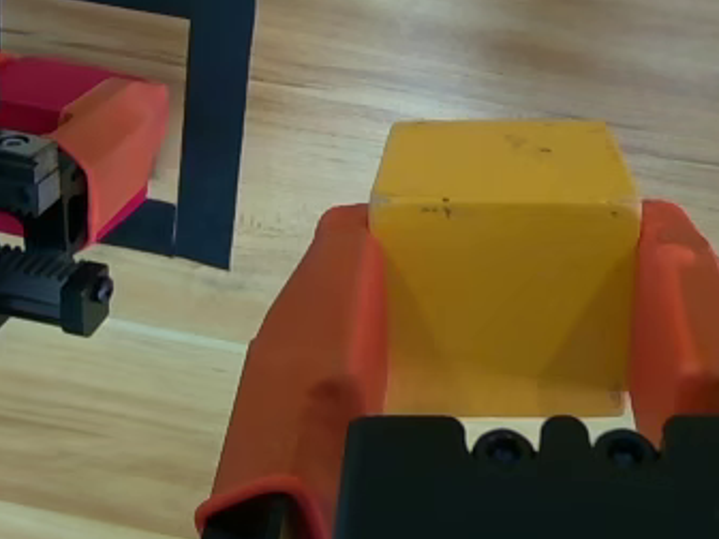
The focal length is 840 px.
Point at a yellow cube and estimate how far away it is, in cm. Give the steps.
Pixel: (503, 223)
Opposite edges: (388, 268), (632, 268)
Apparent size = 632 − 388 = 244 px
True size ≈ 4.0 cm
Depth = focal length × true size / apparent size = 840 × 4.0 / 244 = 13.8 cm
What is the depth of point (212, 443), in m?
0.310
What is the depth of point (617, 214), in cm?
13.2
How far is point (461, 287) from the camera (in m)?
0.138
